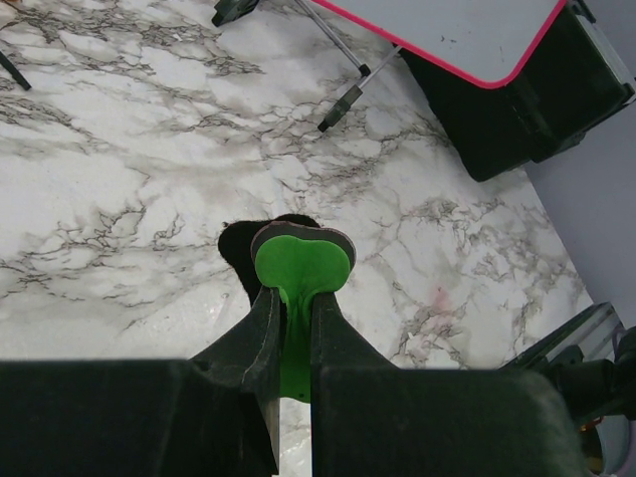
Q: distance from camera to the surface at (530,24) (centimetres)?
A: about 34.5 cm
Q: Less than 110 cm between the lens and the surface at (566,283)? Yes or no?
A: yes
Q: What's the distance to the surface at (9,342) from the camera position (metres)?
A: about 0.205 m
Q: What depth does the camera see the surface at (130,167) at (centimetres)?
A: about 28.5 cm
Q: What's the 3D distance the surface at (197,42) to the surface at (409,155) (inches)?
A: about 11.3 in
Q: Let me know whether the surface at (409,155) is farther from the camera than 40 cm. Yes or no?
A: yes
